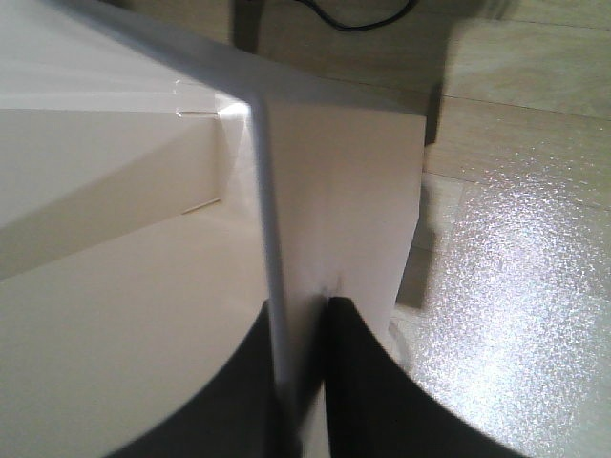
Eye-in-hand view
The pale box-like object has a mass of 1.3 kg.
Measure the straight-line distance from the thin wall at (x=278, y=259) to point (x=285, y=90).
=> 3.8 cm
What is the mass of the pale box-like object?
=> 1.3 kg
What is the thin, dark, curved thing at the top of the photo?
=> Probably a cable
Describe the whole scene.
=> A pale, open, box-like object with thin walls fills the left and middle of the view, with its nearest edge out of focus. Dark, blurry gripper fingers reach up from the bottom. Behind it is a wood-look floor with a bright, glossy reflection and a dark, curved line near the top.
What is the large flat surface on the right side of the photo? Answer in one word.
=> Floor
